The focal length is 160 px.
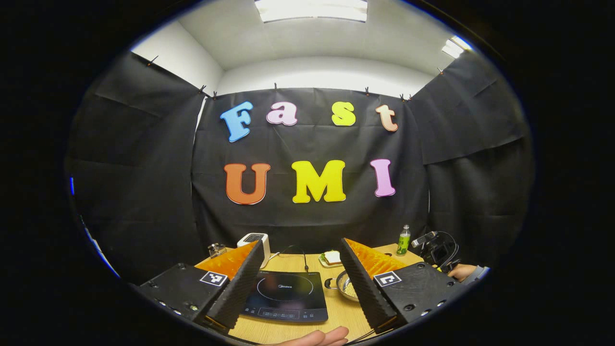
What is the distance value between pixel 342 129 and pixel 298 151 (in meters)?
0.365

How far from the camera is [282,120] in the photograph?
1.034 metres

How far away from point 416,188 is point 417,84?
4.885 feet

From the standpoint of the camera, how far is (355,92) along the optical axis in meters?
1.100

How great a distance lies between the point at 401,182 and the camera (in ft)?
3.036

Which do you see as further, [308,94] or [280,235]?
[308,94]

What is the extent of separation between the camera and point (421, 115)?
0.911m

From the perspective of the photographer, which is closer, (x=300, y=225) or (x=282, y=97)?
(x=300, y=225)

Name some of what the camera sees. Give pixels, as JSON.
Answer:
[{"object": "pot", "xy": [342, 284]}]

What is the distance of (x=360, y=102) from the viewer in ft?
3.551

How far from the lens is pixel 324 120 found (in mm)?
1047

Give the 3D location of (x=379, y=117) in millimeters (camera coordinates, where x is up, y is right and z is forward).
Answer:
(506, 573, 1021)

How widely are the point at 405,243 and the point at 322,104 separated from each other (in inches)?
46.75

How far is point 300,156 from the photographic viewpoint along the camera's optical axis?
990mm

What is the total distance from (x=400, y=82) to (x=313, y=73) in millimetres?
990

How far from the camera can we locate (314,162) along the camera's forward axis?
3.236 feet

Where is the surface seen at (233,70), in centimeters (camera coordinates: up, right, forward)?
(155.7, -96.2, 140.2)
